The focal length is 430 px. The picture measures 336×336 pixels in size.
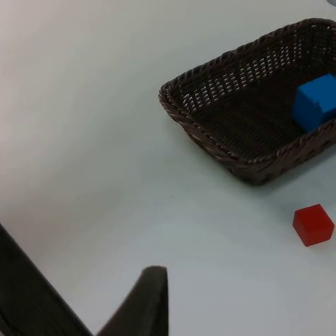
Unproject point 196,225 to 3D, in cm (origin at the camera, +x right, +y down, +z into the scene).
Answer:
(3.2, 6.4, 47.2)

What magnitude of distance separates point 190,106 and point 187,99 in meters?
0.011

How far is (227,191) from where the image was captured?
1.649ft

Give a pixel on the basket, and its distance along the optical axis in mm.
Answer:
(200, 128), 483 mm

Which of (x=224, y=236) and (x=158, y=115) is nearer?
(x=224, y=236)

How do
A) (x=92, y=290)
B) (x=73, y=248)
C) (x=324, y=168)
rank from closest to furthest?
(x=92, y=290) < (x=73, y=248) < (x=324, y=168)

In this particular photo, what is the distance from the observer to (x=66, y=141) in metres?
0.584

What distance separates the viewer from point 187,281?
42.6 cm

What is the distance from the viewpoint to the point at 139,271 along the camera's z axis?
0.439m

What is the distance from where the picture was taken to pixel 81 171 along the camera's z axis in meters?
0.543

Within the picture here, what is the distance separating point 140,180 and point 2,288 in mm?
949

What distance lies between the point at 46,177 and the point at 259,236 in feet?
0.890

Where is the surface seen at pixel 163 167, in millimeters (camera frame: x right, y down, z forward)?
(-6, 0, 537)

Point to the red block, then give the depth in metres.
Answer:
(312,224), 0.431 metres

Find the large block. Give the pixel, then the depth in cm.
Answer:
(320, 101), 49.8 cm

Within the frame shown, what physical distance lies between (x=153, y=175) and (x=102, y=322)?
0.621ft

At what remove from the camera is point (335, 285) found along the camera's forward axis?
41.1 cm

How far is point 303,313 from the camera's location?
1.294 ft

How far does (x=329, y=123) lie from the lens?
46.6 cm

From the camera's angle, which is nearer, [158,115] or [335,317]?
[335,317]
